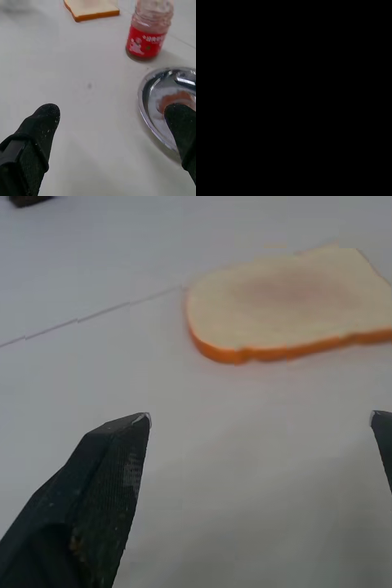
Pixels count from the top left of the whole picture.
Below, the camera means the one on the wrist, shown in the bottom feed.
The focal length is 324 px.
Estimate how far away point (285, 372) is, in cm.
18.6
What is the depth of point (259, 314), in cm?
21.0
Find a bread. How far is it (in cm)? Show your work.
Pixel: (291, 306)
Endpoints: (187, 322), (391, 288)
Apparent size = √((391 − 187)² + (322 − 288)²) = 207 px
Physical size ≈ 13.9 cm
Depth = focal length × physical size ÷ apparent size = 324 × 13.9 ÷ 207 = 21.8 cm
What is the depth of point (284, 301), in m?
0.21
